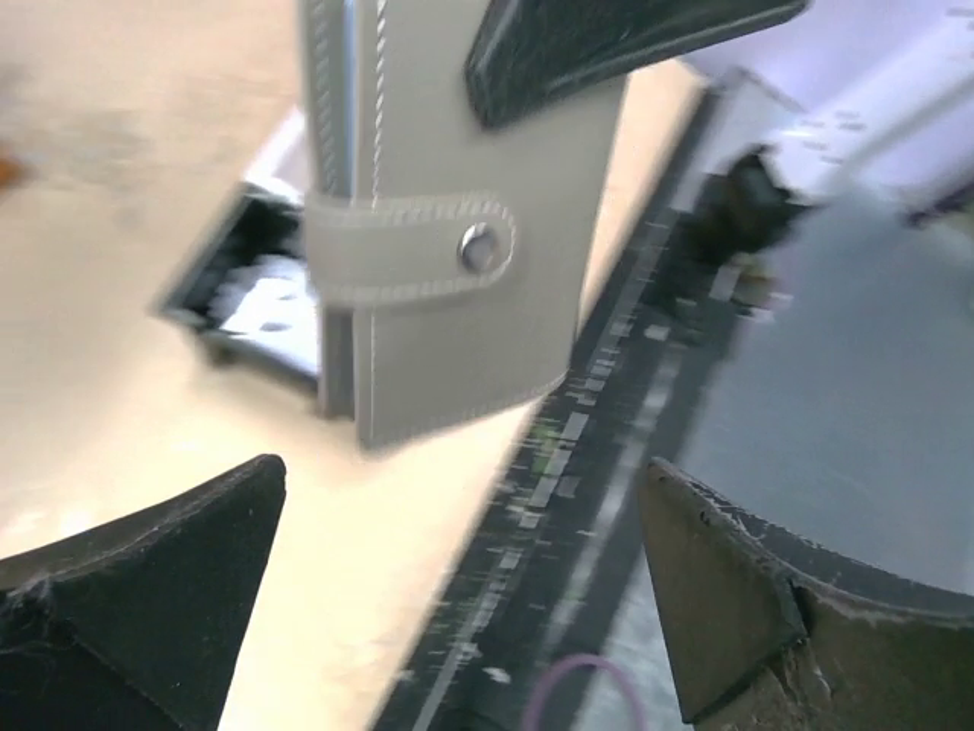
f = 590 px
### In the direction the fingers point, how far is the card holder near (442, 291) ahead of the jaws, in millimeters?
About 20 millimeters.

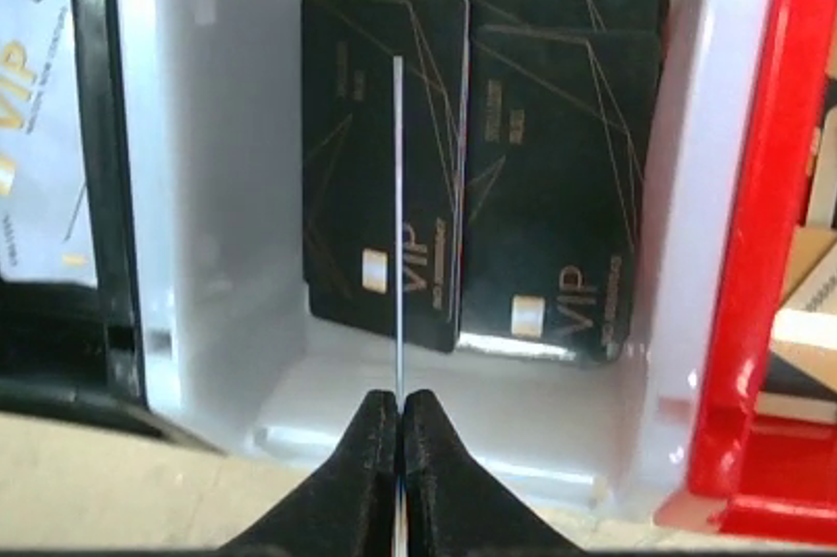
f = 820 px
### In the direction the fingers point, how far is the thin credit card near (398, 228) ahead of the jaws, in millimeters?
About 74 millimeters.

